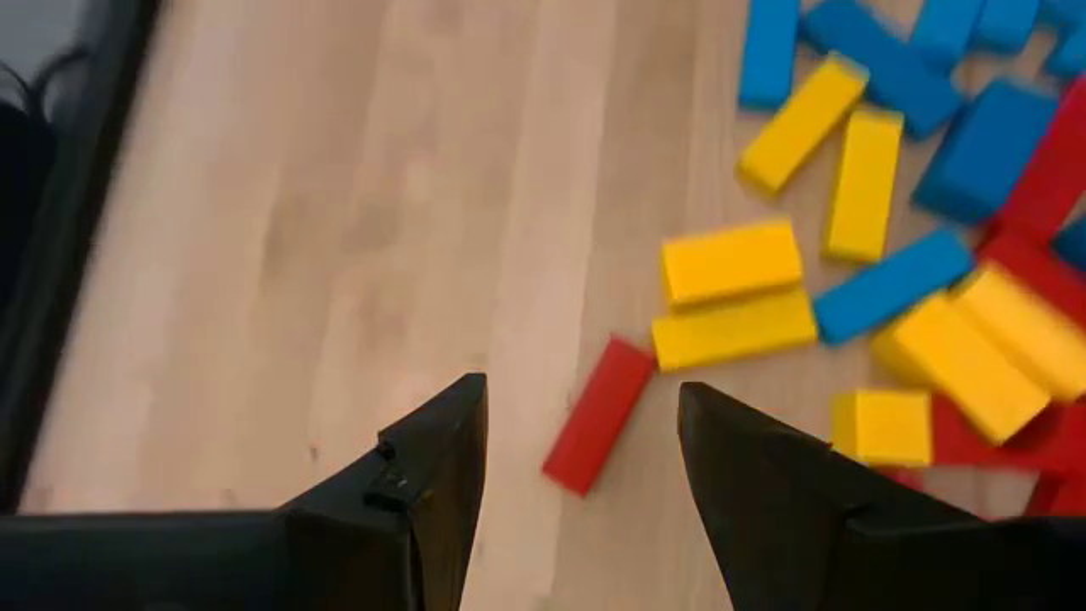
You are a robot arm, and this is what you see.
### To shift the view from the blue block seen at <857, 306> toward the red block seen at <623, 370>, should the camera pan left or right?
Left.

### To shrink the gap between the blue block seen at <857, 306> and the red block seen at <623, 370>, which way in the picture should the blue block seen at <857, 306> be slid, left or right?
Left.

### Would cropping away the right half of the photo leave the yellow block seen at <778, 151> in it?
No.

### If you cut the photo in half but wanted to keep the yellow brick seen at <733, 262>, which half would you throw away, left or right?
Left.

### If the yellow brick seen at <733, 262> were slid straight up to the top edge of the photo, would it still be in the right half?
Yes.

